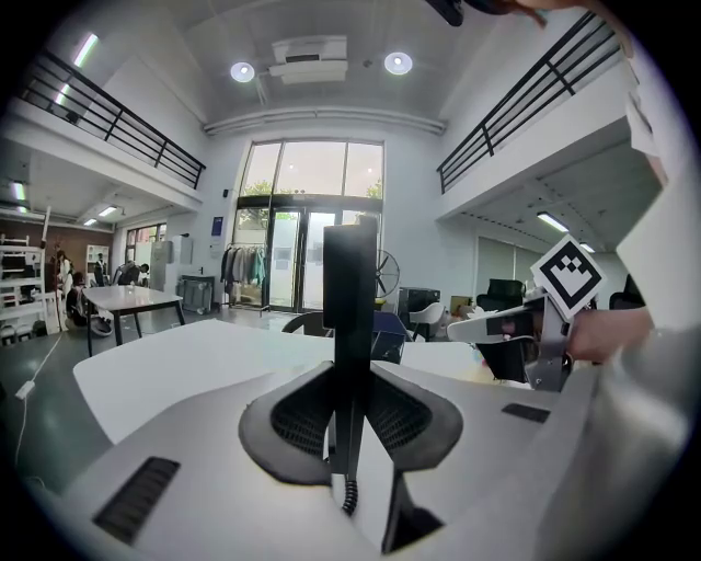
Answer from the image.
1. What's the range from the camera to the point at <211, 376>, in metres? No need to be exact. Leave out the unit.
0.29
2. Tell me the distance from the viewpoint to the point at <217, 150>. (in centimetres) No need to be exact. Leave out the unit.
305
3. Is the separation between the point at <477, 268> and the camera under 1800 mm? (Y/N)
N.
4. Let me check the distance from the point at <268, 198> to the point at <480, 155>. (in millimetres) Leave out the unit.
4282
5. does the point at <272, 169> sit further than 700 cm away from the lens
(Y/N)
N.
